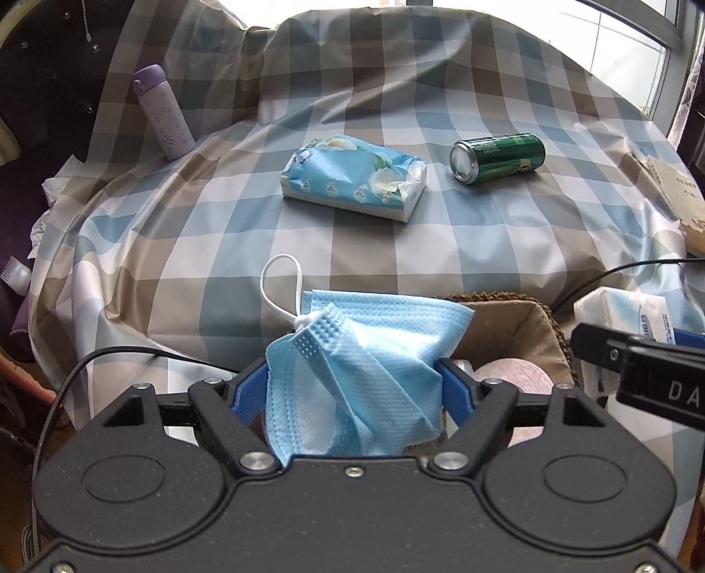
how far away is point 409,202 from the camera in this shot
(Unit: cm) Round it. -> ~32 centimetres
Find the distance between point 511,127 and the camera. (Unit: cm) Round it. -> ~50 centimetres
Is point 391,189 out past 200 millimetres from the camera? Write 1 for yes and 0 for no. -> 1
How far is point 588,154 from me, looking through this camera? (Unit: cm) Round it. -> ~44 centimetres
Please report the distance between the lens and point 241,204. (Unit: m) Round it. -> ~0.37 metres
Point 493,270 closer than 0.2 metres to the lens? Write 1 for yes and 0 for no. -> 0
